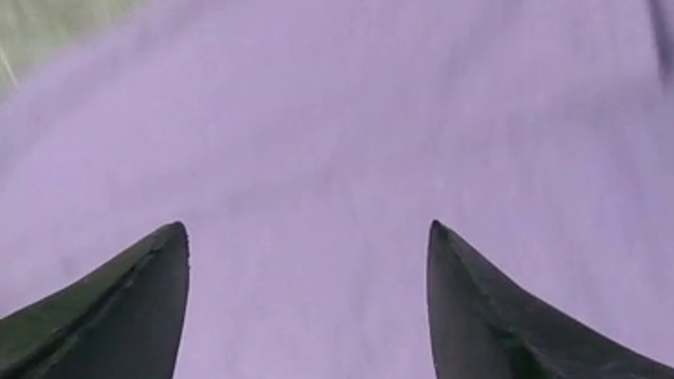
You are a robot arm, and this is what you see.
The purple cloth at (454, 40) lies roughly 14.6 cm from the fingertips.
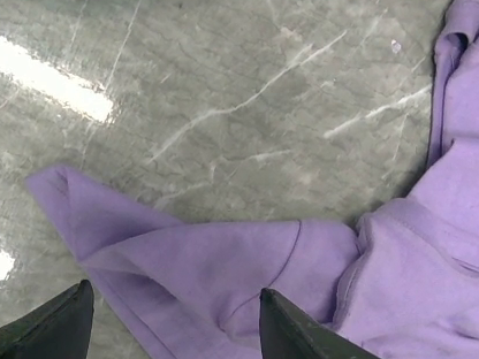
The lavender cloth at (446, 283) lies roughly 17.1 cm from the fingertips.
